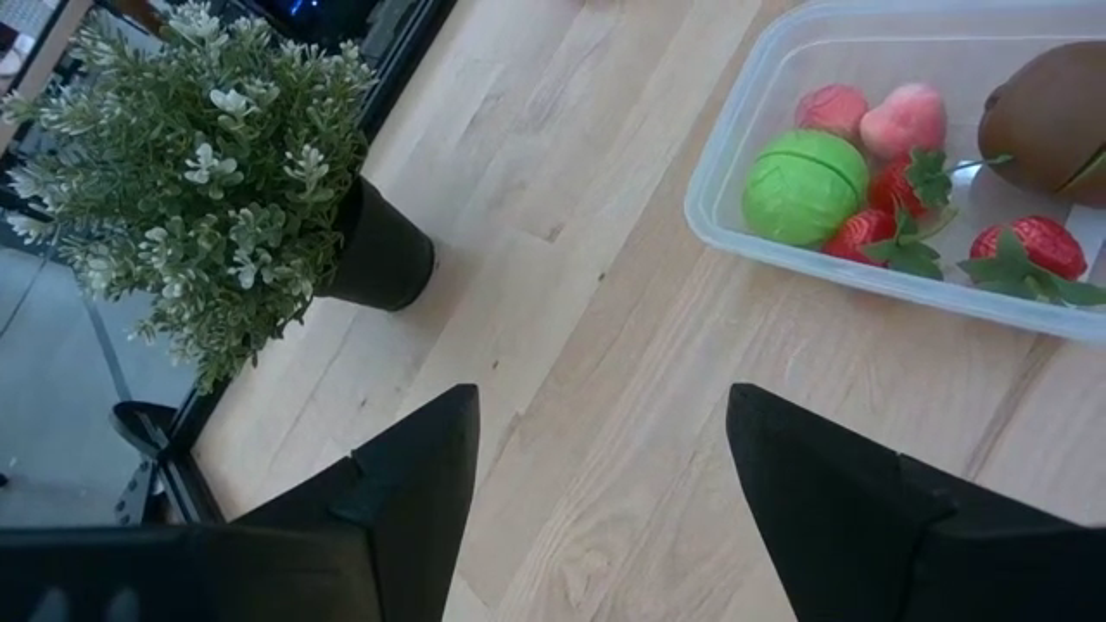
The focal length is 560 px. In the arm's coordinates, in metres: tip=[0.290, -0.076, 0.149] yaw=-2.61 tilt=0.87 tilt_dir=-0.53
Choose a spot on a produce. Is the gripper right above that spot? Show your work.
Produce: pixel (899, 147)
Spot straight below the gripper: (773, 483)
Gap right in the picture ≈ 0.074 m
Gap up in the picture ≈ 0.133 m
Picture right, in the arm's axes = (cos(yaw), sin(yaw)) = (cos(-2.61), sin(-2.61)) = (-0.862, -0.507)
Picture up, in the arm's axes = (-sin(yaw), cos(yaw)) = (0.507, -0.862)
Move = gap right · picture right + gap up · picture up = 0.074 · (-0.862, -0.507) + 0.133 · (0.507, -0.862) = (0.004, -0.152) m
New position = tip + move = (0.290, -0.076) + (0.004, -0.152) = (0.294, -0.228) m
Length of the move = √(0.004² + (-0.152)²) = 0.152 m
Lined up (within 0.02 m)? 0.152 ≥ 0.02, so no
